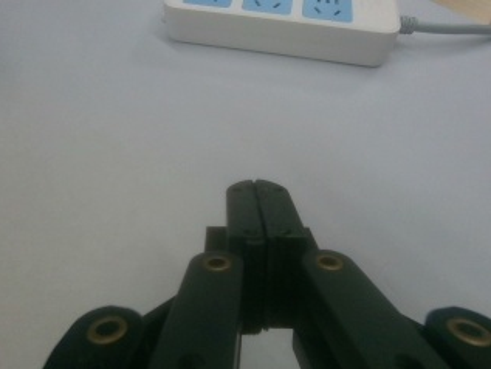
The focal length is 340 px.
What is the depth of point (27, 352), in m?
0.146
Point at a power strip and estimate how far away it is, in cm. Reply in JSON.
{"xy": [284, 27], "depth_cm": 23.3}
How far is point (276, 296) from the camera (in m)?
0.081
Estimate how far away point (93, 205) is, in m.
0.185
